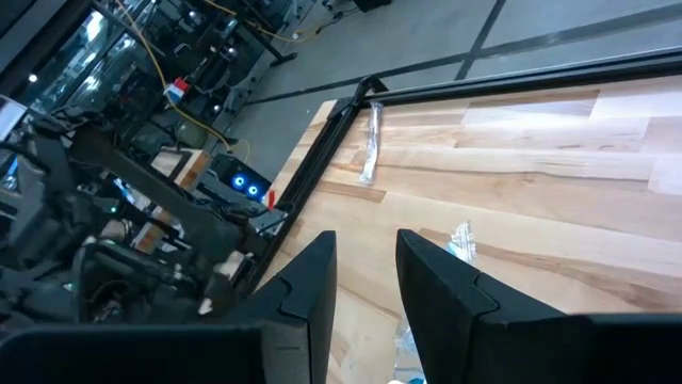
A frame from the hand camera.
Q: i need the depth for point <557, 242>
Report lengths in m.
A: 0.35 m
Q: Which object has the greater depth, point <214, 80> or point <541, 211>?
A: point <214, 80>
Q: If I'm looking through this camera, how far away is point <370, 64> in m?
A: 2.98 m
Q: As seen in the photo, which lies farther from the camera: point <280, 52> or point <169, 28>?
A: point <280, 52>
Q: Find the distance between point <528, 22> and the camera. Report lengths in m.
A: 1.92 m
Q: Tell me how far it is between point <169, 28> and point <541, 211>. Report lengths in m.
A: 4.56 m
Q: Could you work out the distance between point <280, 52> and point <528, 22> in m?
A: 3.65 m
